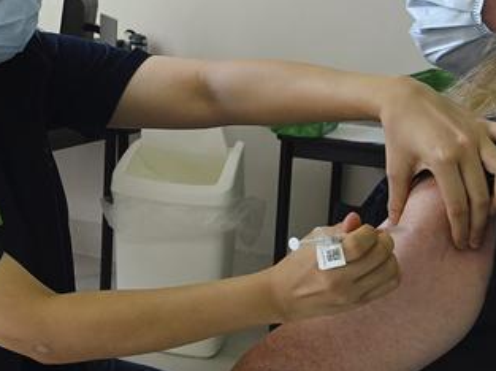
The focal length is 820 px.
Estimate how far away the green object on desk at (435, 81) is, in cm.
222.9
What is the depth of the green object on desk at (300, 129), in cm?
252.7
